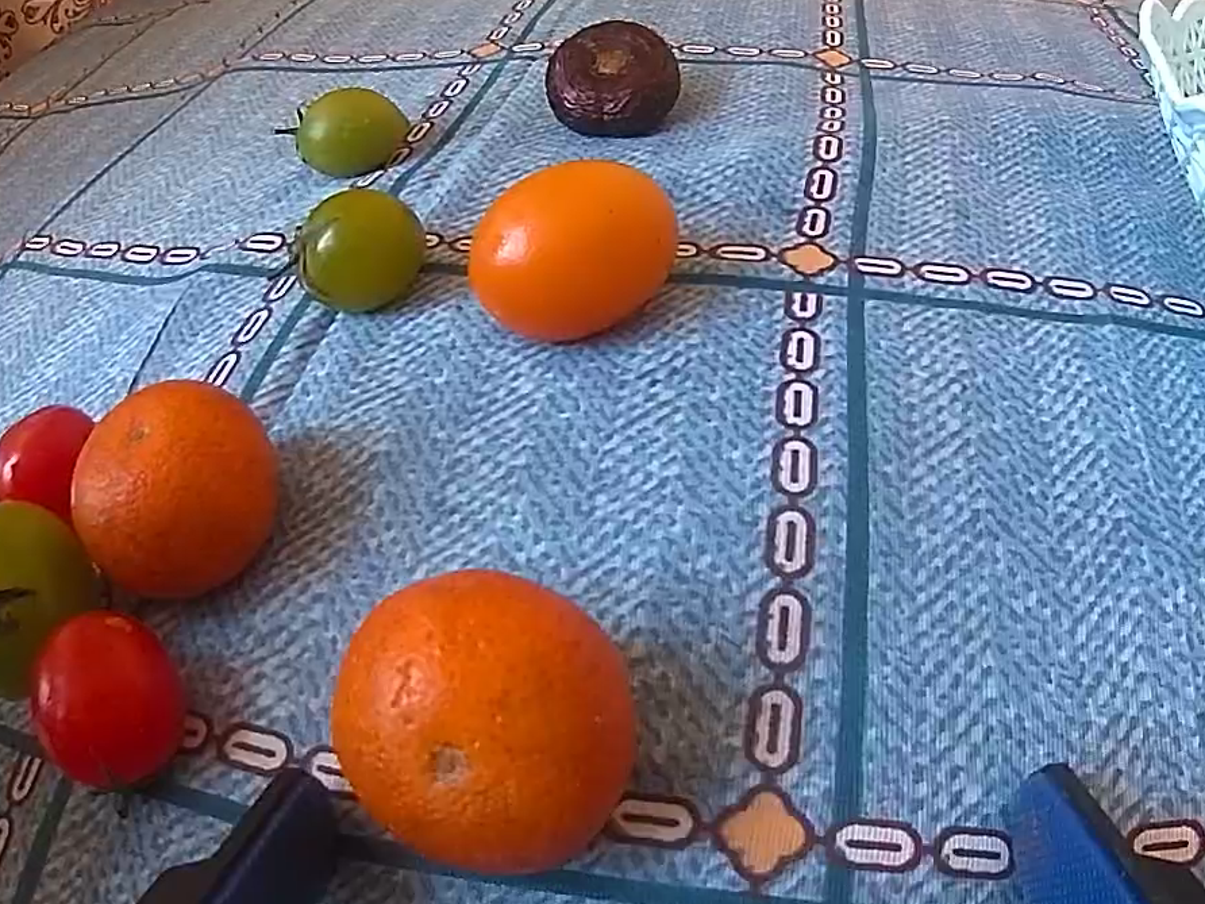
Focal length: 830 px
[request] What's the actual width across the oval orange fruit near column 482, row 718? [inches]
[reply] approx. 1.5 in
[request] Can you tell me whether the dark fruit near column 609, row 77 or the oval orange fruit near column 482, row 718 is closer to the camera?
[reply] the oval orange fruit
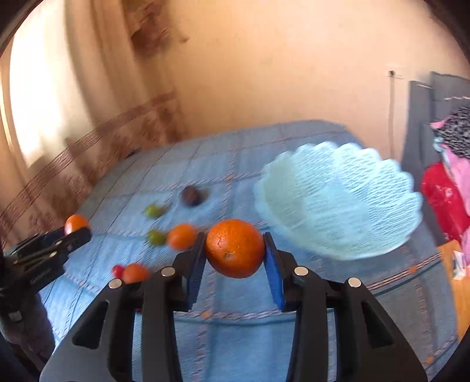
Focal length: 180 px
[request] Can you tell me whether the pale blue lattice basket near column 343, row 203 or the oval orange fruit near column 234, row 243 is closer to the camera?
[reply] the oval orange fruit
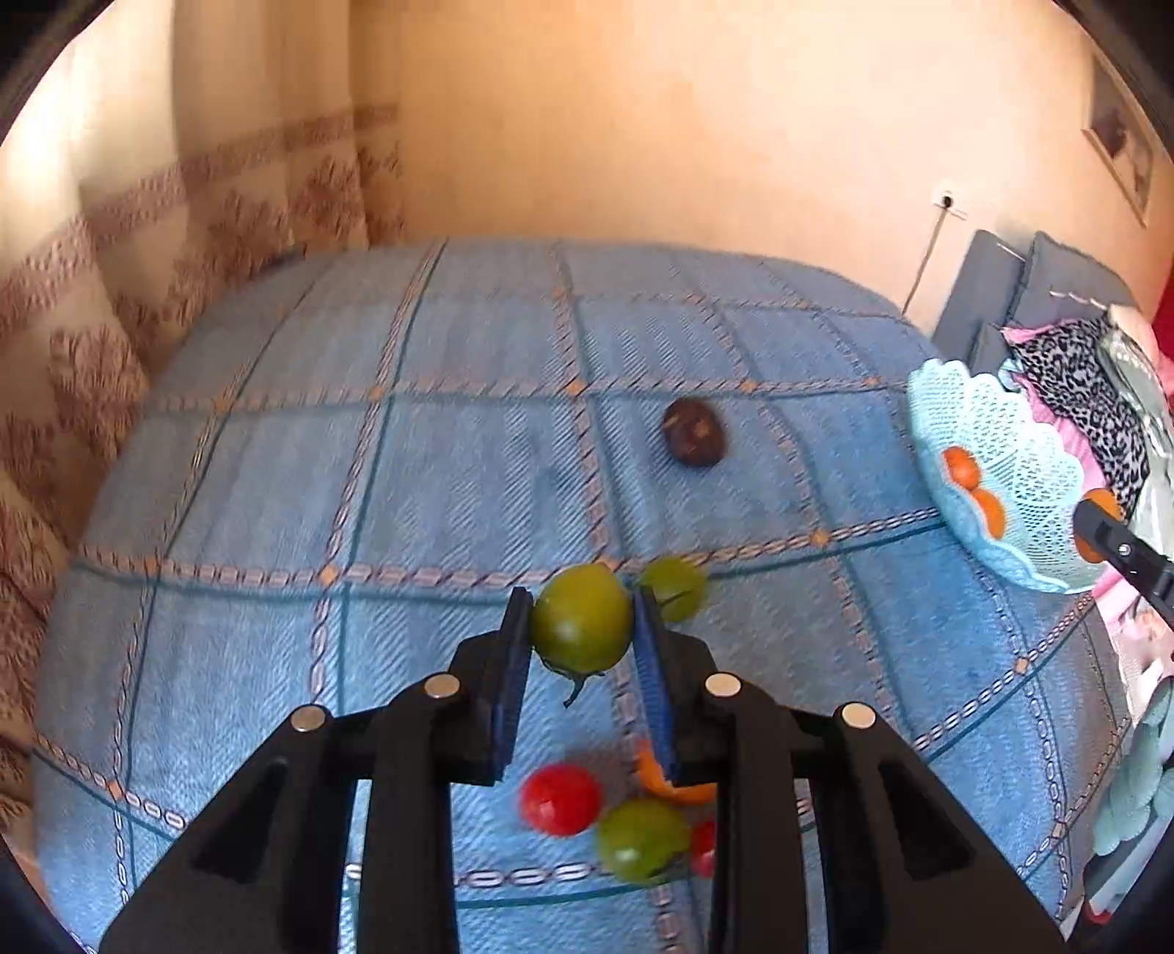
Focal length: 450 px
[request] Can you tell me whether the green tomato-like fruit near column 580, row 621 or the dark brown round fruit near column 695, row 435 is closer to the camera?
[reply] the green tomato-like fruit
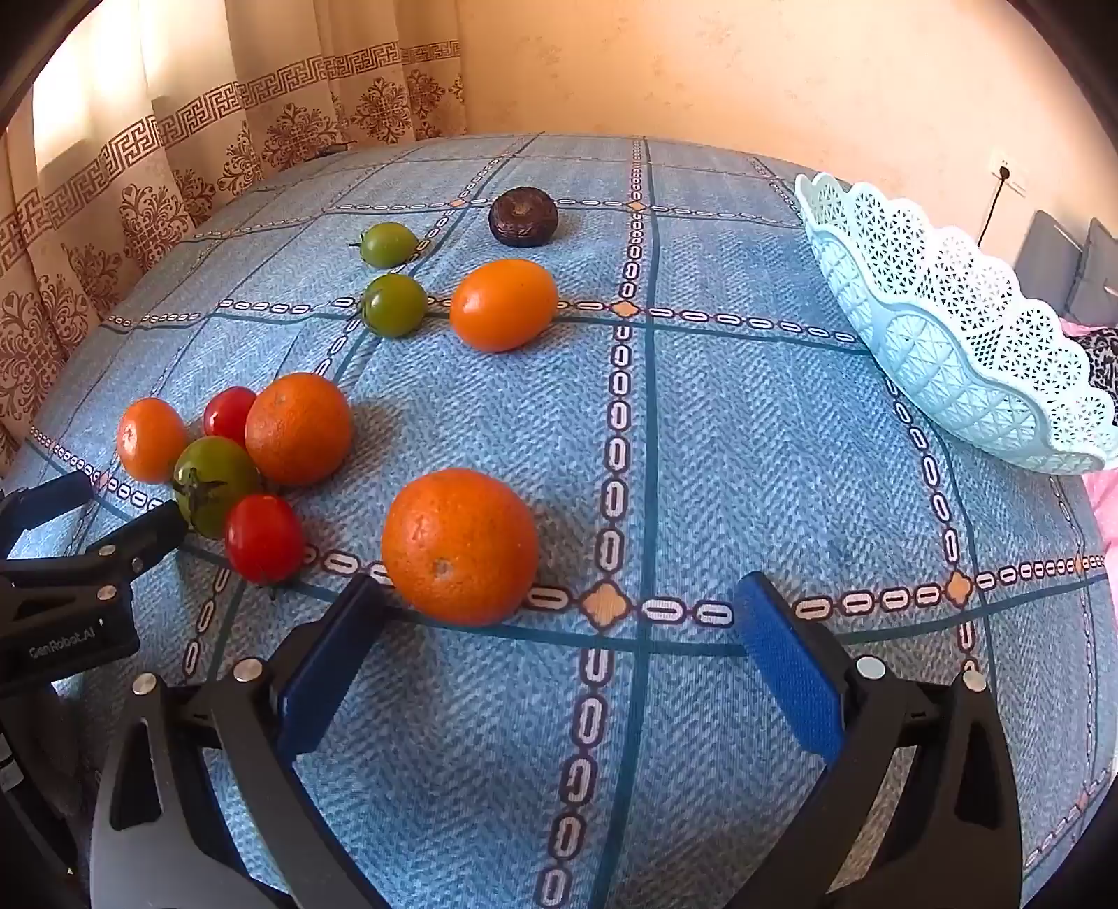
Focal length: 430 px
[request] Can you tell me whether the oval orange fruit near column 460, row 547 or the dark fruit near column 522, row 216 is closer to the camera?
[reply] the oval orange fruit
